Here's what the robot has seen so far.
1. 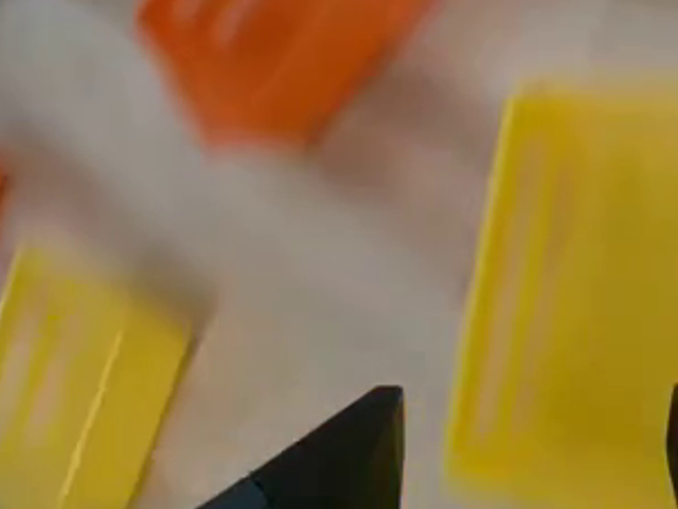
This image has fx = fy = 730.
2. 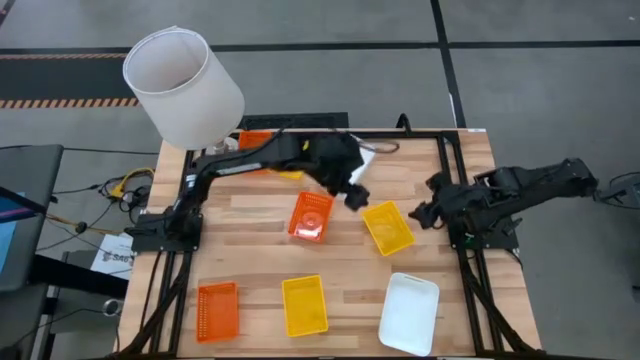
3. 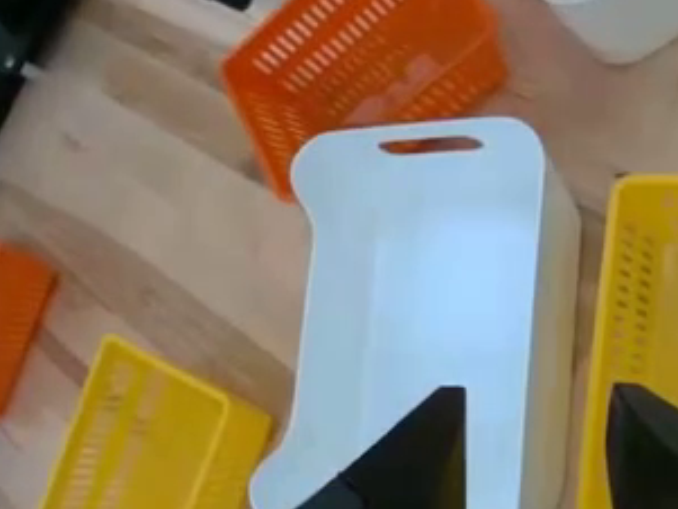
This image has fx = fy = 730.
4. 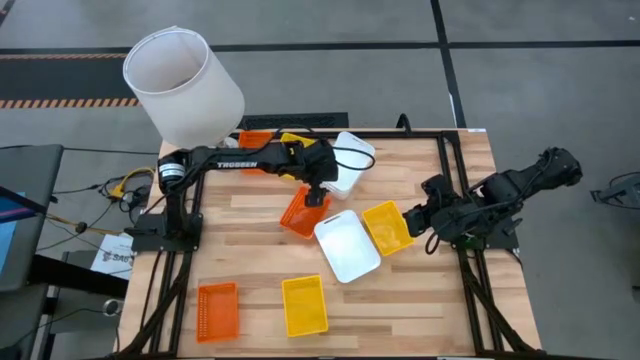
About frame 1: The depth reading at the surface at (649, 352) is 280 millimeters.
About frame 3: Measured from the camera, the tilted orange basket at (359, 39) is 465 millimeters away.
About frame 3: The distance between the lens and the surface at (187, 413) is 509 millimeters.
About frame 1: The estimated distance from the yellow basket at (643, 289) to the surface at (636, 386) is 40 millimeters.
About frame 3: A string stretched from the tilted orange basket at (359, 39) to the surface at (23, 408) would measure 389 millimeters.
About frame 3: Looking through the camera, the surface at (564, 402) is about 352 millimeters away.
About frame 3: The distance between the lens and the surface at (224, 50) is 573 millimeters.
